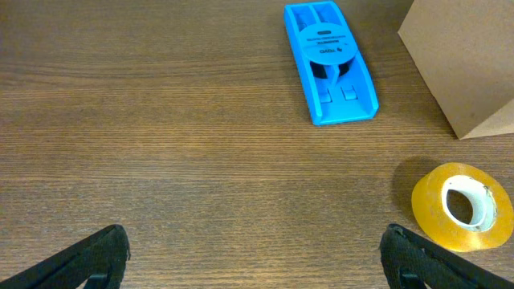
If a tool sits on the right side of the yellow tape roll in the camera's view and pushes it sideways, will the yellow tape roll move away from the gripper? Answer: no
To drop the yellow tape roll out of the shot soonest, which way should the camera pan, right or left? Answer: left
